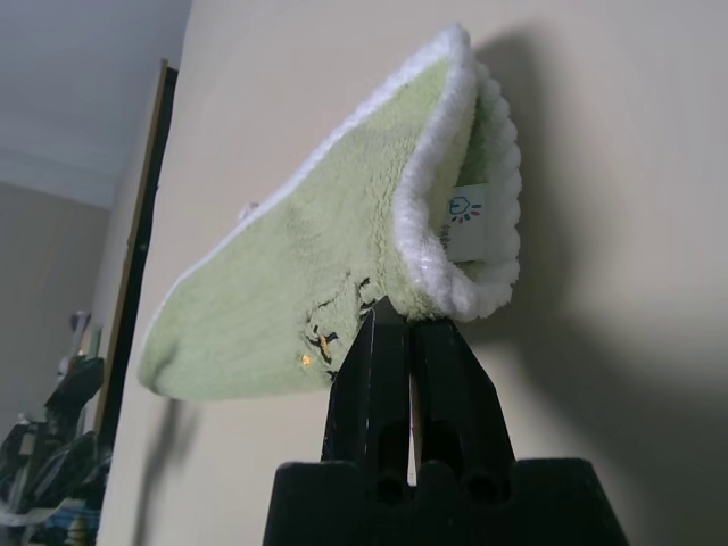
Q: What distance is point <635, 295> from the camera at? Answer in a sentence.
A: Point <635, 295> lies at roughly 11.2 centimetres from the camera.
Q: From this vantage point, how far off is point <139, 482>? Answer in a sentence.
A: Along the camera's viewing axis, point <139, 482> is 52.6 centimetres out.
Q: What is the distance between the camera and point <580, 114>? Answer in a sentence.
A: Seen from the camera, point <580, 114> lies at a depth of 13.7 centimetres.
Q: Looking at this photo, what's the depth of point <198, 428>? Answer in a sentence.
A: From the lens, point <198, 428> is about 38.5 centimetres away.
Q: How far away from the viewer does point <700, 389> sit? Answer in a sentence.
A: Point <700, 389> has a depth from the camera of 9.6 centimetres.
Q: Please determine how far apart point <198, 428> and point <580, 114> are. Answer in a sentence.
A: The real-world distance between point <198, 428> and point <580, 114> is approximately 37.1 centimetres.
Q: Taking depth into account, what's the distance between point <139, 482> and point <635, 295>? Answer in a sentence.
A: The distance from point <139, 482> to point <635, 295> is 58.1 centimetres.
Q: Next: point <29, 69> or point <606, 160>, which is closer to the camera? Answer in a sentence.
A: Weighing point <29, 69> against point <606, 160> for camera distance, the nearer is point <606, 160>.
